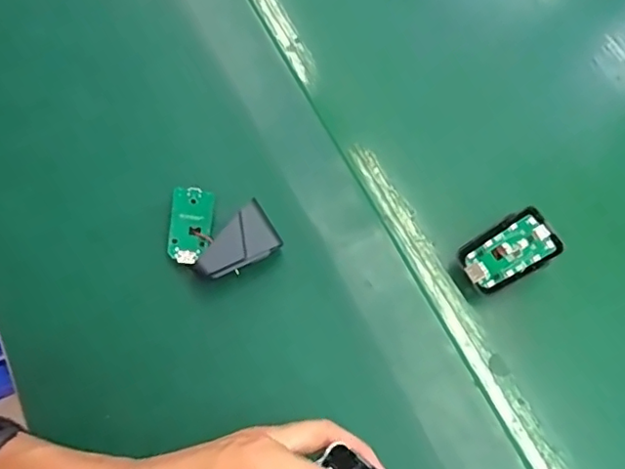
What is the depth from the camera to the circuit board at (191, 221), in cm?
43.8
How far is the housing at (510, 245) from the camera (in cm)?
42.5
